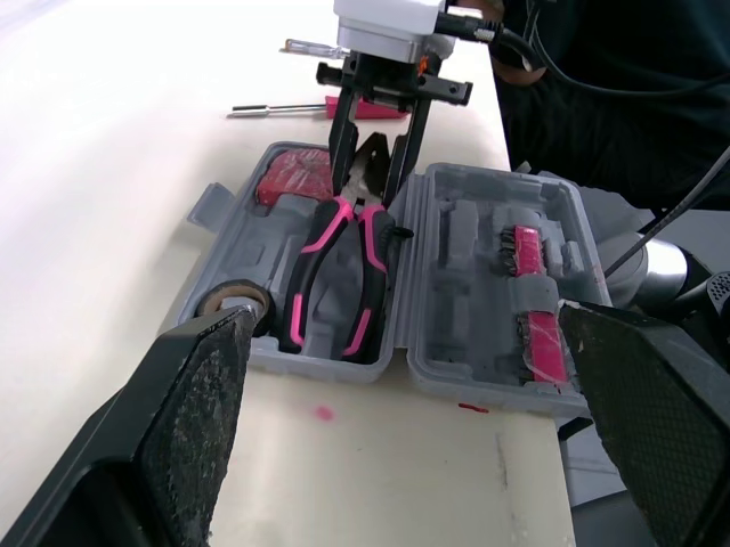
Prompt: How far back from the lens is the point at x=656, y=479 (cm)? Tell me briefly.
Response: The distance between the lens and the point at x=656, y=479 is 7.0 cm.

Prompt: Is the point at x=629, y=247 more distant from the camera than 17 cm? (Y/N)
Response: Y

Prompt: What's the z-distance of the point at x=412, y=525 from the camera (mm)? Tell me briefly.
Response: Relative to the camera, the point at x=412, y=525 sits at a depth of 191 mm.

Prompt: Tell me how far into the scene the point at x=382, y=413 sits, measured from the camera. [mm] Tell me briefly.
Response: The point at x=382, y=413 is at a depth of 221 mm.

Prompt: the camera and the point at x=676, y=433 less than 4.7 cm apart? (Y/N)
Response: N

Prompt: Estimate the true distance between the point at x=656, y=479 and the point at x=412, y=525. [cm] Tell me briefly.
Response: From the point at x=656, y=479 to the point at x=412, y=525 it is 14.6 cm.

